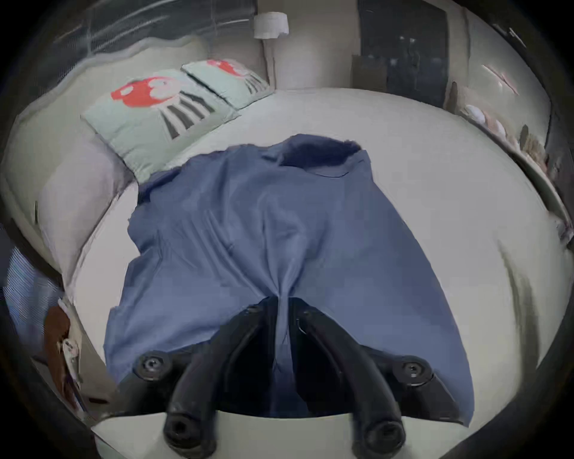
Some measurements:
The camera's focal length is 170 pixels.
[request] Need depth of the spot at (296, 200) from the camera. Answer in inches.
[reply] 7.8 inches.
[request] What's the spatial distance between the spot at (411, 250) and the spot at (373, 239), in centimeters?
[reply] 4.5 centimeters.
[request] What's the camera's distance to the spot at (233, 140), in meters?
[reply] 0.347 meters.
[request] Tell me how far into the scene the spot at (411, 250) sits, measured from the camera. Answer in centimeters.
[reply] 14.6 centimeters.
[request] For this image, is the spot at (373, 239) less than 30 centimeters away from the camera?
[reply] Yes.
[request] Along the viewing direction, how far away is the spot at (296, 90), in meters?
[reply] 0.851 meters.
